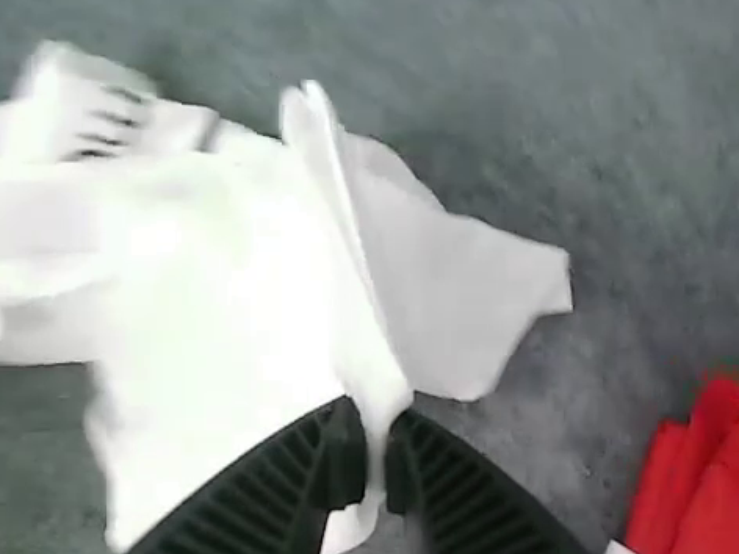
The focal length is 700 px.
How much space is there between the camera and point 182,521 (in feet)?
0.317

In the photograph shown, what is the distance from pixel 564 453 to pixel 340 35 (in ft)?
0.597

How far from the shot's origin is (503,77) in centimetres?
26.6

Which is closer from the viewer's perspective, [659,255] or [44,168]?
[44,168]

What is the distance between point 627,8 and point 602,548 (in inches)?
8.39

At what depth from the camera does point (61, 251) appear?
22.7 cm

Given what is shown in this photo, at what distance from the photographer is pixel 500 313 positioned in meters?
0.262

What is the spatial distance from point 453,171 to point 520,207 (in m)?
0.030

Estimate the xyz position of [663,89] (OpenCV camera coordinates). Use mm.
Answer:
(114, -73, 270)

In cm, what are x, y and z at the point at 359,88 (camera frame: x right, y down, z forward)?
(-0.4, -6.9, 26.4)

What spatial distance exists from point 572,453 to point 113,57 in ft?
0.741

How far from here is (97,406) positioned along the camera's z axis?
0.265 metres

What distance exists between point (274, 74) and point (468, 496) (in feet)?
0.646

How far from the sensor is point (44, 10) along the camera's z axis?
256 millimetres

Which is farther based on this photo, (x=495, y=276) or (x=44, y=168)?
(x=495, y=276)

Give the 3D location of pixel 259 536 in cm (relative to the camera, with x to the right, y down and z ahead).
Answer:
(-1.5, 3.4, 9.4)

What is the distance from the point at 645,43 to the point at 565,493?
17.9 cm

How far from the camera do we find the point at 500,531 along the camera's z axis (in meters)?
0.095

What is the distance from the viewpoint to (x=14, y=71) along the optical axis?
0.257 m

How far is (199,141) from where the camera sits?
0.250 metres
